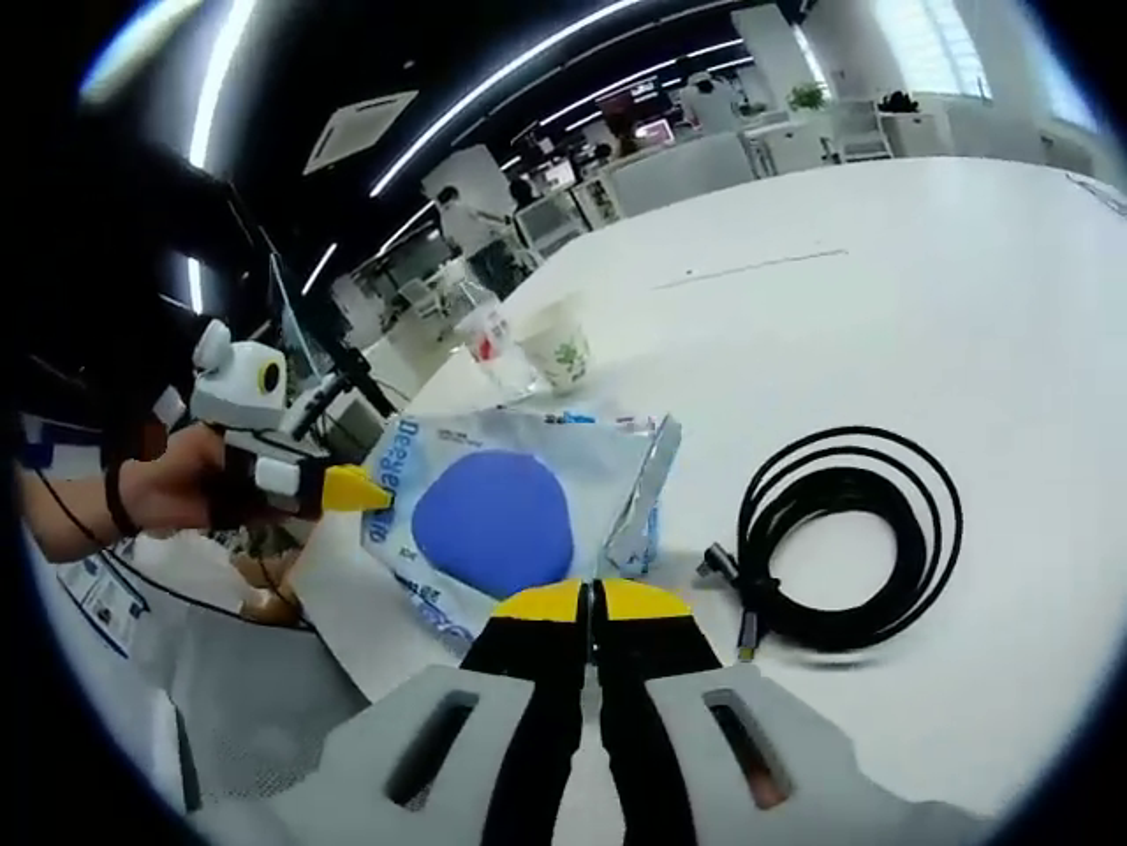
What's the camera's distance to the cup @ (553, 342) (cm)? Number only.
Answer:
34.9
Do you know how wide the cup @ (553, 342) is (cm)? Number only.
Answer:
5.9
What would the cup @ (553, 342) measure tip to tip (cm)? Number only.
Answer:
8.3
